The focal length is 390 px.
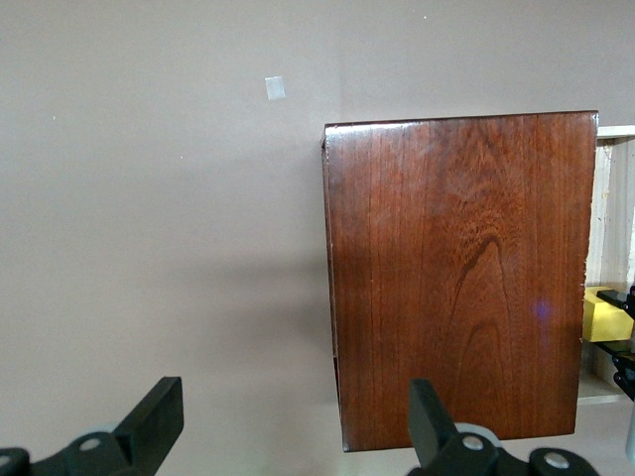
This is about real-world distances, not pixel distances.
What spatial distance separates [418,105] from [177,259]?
1.380 feet

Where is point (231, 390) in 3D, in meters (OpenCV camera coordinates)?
(-0.144, 0.240, 0.622)

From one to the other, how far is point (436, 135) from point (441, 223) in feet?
0.27

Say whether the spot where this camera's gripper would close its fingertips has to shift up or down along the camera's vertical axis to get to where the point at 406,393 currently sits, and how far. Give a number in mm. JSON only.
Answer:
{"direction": "down", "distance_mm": 96}

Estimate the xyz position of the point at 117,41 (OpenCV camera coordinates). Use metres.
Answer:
(-0.278, -0.276, 0.522)

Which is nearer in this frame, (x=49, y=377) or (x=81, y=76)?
(x=81, y=76)

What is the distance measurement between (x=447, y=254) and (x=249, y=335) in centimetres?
35.7

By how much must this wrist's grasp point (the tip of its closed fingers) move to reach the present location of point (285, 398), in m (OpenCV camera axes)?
(-0.048, 0.193, 0.463)

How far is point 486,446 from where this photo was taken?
0.333 ft

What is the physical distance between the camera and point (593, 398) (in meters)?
0.45

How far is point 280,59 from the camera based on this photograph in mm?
532

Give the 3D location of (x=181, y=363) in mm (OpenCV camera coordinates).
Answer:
(-223, 194, 611)

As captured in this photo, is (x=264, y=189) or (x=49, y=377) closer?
(x=264, y=189)

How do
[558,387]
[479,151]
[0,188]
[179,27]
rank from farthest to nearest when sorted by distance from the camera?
[0,188], [179,27], [558,387], [479,151]

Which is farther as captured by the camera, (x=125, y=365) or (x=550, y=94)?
(x=125, y=365)

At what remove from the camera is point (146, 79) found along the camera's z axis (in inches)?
20.94

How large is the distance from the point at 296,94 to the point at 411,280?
0.32m

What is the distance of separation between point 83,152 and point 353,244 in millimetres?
433

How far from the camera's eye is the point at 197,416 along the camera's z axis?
2.065ft

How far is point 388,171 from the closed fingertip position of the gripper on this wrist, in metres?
0.24

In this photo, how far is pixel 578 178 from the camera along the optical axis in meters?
0.36

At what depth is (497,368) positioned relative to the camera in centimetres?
40.0

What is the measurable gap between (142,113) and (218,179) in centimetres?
14.0

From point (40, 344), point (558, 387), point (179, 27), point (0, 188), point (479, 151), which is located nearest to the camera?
point (479, 151)

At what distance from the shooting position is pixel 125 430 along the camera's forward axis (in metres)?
0.12

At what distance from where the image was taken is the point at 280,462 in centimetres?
65.0

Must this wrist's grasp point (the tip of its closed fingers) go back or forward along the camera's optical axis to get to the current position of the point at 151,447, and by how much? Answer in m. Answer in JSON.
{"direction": "back", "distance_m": 0.039}
